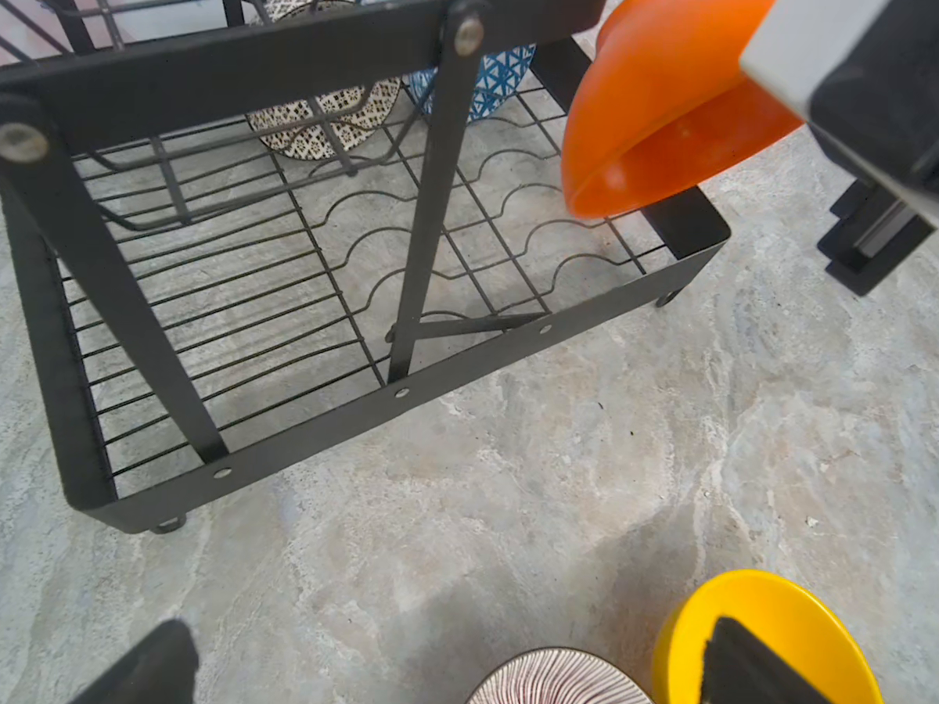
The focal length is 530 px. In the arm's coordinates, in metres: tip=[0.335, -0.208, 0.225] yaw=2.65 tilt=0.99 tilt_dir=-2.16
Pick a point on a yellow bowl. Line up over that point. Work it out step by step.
Yellow bowl: at (772, 605)
Where the gripper would land: (387, 662)
Error right in the image ≈ 0.199 m
Error up in the image ≈ 0.022 m
Image right, in the arm's axes = (cos(yaw), sin(yaw)) = (cos(2.65), sin(2.65)) = (-0.882, 0.472)
Image up, in the arm's axes = (-sin(yaw), cos(yaw)) = (-0.472, -0.882)
Move = error right × image right + error up × image up = 0.199 × (-0.882, 0.472) + 0.022 × (-0.472, -0.882) = (-0.186, 0.075) m
New position = tip + move = (0.335, -0.208) + (-0.186, 0.075) = (0.149, -0.133) m
Distance to move = √((-0.186)² + 0.075²) = 0.201 m
Lined up before moving (within 0.02 m)? 0.201 ≥ 0.02, so no
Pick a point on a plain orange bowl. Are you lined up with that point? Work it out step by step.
Plain orange bowl: at (668, 116)
Where the gripper would land: (387, 662)
Error right in the image ≈ 0.073 m
Error up in the image ≈ 0.143 m
Image right, in the arm's axes = (cos(yaw), sin(yaw)) = (cos(2.65), sin(2.65)) = (-0.882, 0.472)
Image up, in the arm's axes = (-sin(yaw), cos(yaw)) = (-0.472, -0.882)
Move = error right × image right + error up × image up = 0.073 × (-0.882, 0.472) + 0.143 × (-0.472, -0.882) = (-0.132, -0.092) m
New position = tip + move = (0.335, -0.208) + (-0.132, -0.092) = (0.203, -0.300) m
Distance to move = √((-0.132)² + (-0.092)²) = 0.161 m
Lined up (within 0.02 m)? 0.161 ≥ 0.02, so no
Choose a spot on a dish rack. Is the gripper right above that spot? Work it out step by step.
Dish rack: at (261, 299)
Where the gripper would land: (387, 662)
Error right in the image ≈ -0.096 m
Error up in the image ≈ 0.200 m
Image right, in the arm's axes = (cos(yaw), sin(yaw)) = (cos(2.65), sin(2.65)) = (-0.882, 0.472)
Image up, in the arm's axes = (-sin(yaw), cos(yaw)) = (-0.472, -0.882)
Move = error right × image right + error up × image up = -0.096 × (-0.882, 0.472) + 0.200 × (-0.472, -0.882) = (-0.010, -0.222) m
New position = tip + move = (0.335, -0.208) + (-0.010, -0.222) = (0.325, -0.430) m
Distance to move = √((-0.010)² + (-0.222)²) = 0.222 m
Lined up (within 0.02 m)? 0.222 ≥ 0.02, so no
